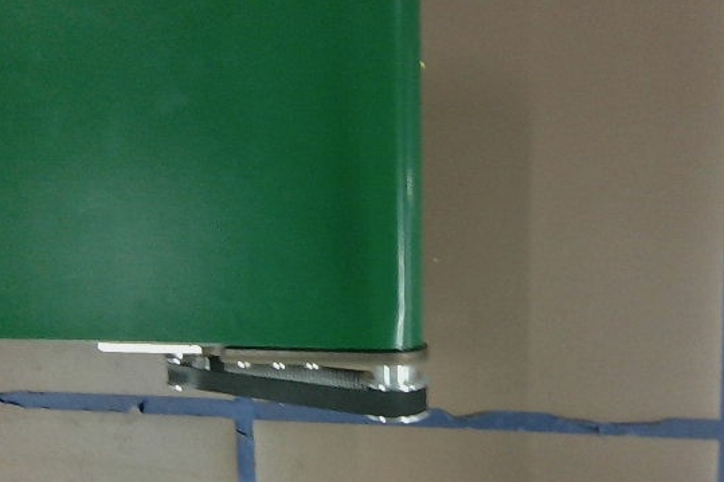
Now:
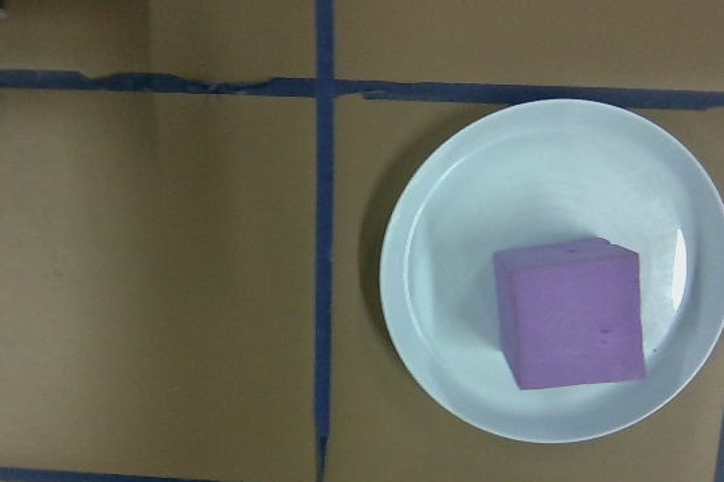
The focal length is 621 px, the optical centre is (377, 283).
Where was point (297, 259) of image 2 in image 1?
out of view
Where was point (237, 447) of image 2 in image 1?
out of view
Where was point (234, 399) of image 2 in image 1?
out of view
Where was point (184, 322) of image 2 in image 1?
out of view
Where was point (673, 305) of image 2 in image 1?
out of view
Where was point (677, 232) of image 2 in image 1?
out of view
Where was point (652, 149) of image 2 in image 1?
out of view
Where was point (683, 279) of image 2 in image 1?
out of view
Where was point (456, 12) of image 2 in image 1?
out of view
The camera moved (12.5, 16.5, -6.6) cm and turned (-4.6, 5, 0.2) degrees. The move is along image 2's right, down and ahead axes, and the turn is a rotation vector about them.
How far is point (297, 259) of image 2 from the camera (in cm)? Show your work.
Match in image 1: out of view, so can't triangulate
Depth by eye: about 40.0 cm
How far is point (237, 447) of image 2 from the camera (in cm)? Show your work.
Match in image 1: out of view, so can't triangulate
Depth by eye: about 42.9 cm
